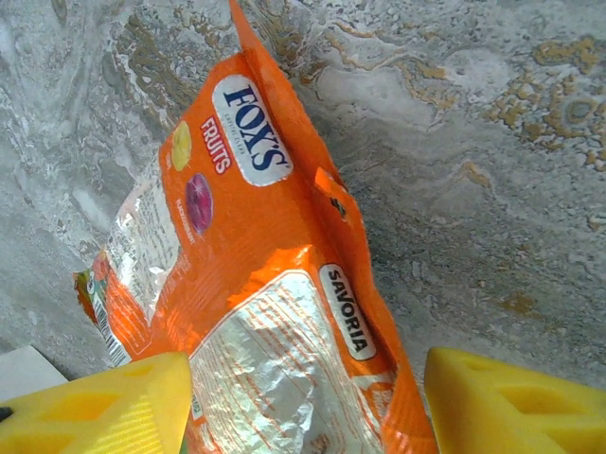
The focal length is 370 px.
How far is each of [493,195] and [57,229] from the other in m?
0.227

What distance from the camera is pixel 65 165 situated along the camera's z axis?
19.9 centimetres

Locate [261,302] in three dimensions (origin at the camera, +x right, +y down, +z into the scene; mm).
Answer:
(-11, 19, 92)

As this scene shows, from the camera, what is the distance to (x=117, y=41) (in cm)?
16.3

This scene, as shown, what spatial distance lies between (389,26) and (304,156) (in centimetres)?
5.2

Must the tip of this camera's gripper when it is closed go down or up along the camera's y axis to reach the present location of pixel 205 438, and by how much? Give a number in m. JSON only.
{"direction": "down", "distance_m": 0.031}

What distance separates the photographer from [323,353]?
3.53 inches

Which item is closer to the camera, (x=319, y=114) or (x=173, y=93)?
(x=319, y=114)

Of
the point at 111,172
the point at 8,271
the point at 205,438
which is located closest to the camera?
the point at 205,438

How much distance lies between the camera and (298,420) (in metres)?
0.093

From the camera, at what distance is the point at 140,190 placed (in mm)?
133

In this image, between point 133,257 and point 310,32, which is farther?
point 133,257

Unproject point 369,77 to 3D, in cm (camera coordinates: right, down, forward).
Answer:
(2.0, -4.6, 11.3)

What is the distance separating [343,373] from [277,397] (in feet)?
0.066

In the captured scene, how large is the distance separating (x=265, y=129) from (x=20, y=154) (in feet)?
0.648

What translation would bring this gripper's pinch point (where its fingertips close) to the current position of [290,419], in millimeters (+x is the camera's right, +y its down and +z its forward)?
(-5, 14, 1)

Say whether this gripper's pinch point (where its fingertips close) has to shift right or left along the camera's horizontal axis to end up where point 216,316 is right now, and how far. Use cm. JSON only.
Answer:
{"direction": "left", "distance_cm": 2.5}

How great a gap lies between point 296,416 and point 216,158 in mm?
72

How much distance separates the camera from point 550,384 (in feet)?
0.230

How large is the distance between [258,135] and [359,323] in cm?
5.7

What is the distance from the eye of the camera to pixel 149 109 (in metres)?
0.161

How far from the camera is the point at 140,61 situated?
0.158m

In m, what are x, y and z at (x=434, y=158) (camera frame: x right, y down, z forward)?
(0.038, -0.020, 0.108)

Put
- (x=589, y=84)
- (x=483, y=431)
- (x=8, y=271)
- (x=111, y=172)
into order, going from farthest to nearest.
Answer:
(x=8, y=271), (x=111, y=172), (x=589, y=84), (x=483, y=431)

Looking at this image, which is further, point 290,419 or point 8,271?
point 8,271

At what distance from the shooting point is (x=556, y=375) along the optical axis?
0.337 feet

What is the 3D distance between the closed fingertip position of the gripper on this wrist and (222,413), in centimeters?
3.3
